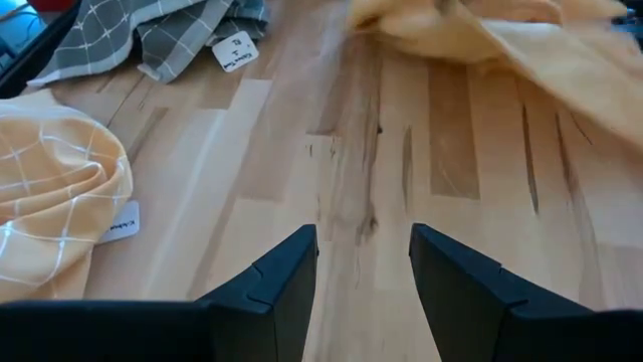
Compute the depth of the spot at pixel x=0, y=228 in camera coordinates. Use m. 0.207
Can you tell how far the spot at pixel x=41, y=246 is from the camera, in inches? 8.5
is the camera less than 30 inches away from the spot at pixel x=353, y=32 yes
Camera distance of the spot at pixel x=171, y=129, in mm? 354
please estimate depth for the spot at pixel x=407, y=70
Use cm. 38.6
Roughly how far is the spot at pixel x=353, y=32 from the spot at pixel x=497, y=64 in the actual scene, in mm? 185
